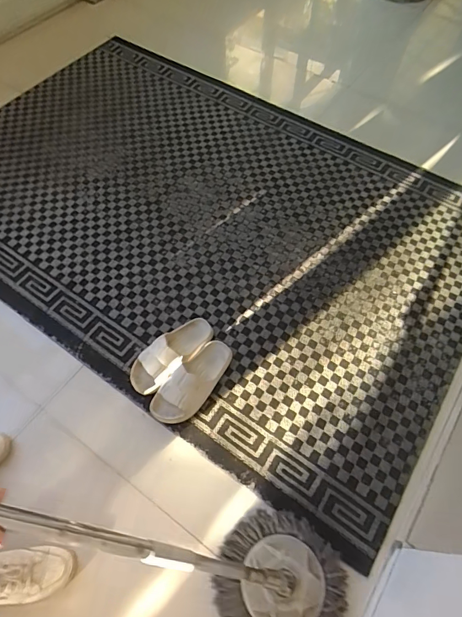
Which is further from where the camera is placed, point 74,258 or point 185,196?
point 185,196

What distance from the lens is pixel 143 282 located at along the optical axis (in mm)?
1123

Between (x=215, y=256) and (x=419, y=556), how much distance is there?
85.3 centimetres

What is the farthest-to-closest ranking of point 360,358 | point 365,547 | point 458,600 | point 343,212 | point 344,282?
1. point 343,212
2. point 344,282
3. point 360,358
4. point 365,547
5. point 458,600

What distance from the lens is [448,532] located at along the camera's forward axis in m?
0.790

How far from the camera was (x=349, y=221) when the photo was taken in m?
1.250

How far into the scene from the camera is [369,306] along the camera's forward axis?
109.6cm

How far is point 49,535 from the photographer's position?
0.465m

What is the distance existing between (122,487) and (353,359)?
24.79 inches

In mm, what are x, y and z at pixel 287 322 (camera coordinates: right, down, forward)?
(152, 38, 1065)

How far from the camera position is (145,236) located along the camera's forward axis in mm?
1196

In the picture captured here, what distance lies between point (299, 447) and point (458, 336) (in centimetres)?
52.7

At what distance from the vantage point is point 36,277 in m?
1.125

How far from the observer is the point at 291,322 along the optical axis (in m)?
1.064

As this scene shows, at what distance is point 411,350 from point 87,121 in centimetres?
131.1

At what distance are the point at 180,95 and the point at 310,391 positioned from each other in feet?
4.061

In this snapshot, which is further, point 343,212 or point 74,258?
point 343,212

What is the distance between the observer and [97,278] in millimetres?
1123

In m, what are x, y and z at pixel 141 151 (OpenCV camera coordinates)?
(-0.313, -0.547, 1.383)

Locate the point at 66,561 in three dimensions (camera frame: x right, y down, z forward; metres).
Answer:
(-0.321, 0.495, 0.777)

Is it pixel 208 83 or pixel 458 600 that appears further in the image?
pixel 208 83

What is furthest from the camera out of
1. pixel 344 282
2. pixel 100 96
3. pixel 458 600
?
pixel 100 96

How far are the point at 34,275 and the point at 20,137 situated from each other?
591 mm
